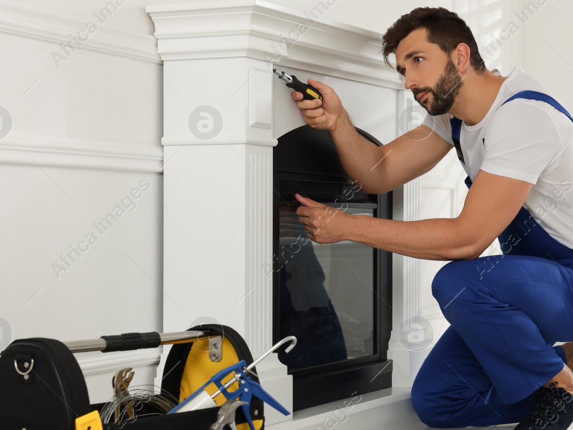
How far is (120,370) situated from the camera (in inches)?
66.2

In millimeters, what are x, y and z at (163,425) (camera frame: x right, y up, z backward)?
(-208, -355, -1339)

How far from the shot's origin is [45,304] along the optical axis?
1.74 meters

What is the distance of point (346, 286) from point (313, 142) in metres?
0.45

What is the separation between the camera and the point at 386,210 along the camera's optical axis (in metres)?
2.50

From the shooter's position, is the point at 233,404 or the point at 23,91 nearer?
the point at 233,404

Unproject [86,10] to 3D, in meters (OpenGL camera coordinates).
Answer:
(-0.46, 0.47, -1.84)

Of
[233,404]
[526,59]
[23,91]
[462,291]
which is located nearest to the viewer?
[233,404]

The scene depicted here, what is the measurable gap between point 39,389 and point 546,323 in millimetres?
1342

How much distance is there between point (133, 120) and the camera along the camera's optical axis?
194 cm

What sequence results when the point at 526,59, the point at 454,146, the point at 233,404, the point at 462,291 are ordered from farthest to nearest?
the point at 526,59 > the point at 454,146 > the point at 462,291 > the point at 233,404

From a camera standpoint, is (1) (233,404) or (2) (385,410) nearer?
(1) (233,404)

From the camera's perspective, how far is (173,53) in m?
1.97

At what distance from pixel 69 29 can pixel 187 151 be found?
385mm

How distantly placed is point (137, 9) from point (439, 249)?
95cm

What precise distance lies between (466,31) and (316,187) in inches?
23.4

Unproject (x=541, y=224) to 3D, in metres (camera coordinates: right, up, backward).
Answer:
(0.70, -0.03, -2.14)

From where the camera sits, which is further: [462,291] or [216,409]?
[462,291]

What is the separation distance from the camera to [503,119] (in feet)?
6.55

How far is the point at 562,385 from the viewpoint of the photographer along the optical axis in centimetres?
209

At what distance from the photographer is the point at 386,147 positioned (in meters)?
2.33

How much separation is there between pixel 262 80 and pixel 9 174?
628mm

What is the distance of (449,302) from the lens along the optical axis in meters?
2.03
